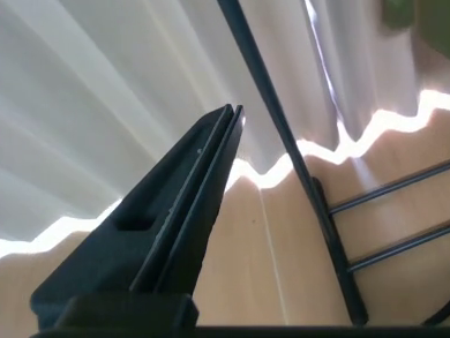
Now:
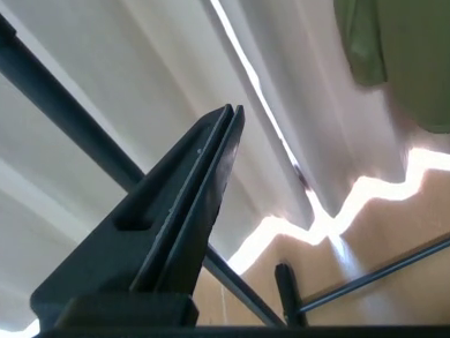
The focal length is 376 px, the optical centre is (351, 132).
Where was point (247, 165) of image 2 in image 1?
[293, 92]
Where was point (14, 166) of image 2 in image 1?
[122, 78]
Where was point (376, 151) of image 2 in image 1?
[397, 87]
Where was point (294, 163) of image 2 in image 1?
[331, 92]
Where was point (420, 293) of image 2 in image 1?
[426, 203]
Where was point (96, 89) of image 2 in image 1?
[195, 17]
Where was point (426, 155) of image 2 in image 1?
[435, 95]
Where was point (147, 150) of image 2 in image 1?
[226, 70]
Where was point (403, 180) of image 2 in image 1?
[415, 115]
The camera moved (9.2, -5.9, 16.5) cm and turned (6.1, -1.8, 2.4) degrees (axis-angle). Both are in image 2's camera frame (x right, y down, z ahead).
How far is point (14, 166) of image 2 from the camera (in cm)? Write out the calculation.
Same point in image 1: (122, 78)
Lens distortion: too large to triangulate
Depth ≈ 54.5 cm
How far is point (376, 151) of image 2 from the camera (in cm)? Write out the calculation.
Same point in image 1: (397, 87)
Lens distortion: small
Corrected for the turn = (397, 87) rotated by (-6.1, 1.8, -2.4) degrees = (408, 125)
Disparity in x = 408 - 376 = 32 px
Pixels from centre = 408 - 351 = 57 px
Depth = (focal length · move right - pixels from centre · move ahead) / disparity = (376 · 9.2 - 57 · 16.5) / 32 = (3459.2 - 940.5) / 32 = 2518.7 / 32 = 78.7 cm
